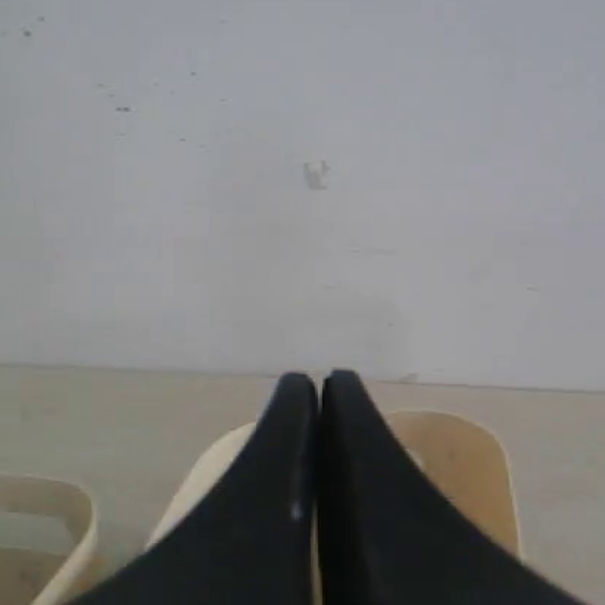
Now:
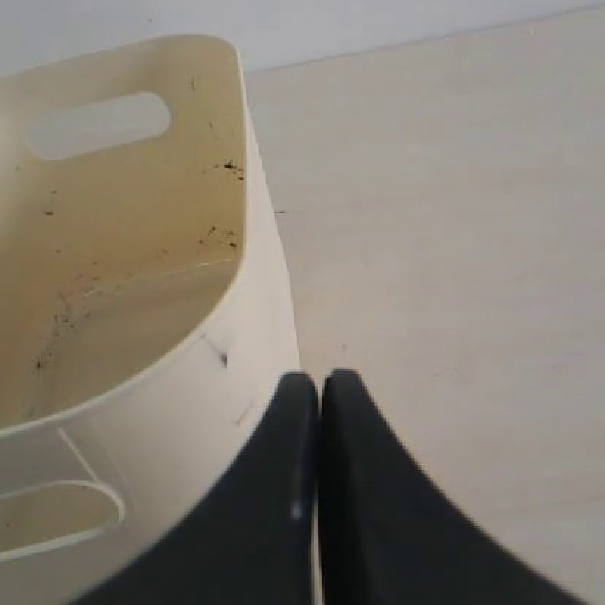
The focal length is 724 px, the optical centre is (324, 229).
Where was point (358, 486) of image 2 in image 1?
on the gripper
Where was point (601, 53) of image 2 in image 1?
out of view
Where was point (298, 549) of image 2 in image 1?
on the gripper
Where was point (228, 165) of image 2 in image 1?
hidden
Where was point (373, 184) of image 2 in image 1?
[595, 563]
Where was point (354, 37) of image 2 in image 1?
[578, 379]
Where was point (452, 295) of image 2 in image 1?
out of view
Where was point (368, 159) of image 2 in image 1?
[591, 530]
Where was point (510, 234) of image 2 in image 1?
out of view
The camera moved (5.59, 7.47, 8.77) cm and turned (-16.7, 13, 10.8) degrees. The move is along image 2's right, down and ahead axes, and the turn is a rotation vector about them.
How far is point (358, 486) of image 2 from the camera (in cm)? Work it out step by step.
Same point in image 1: it moves with the camera, so can't triangulate
Depth ≈ 8.2 cm
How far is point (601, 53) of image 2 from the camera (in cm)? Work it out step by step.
Same point in image 1: out of view, so can't triangulate
Depth ≈ 57.7 cm
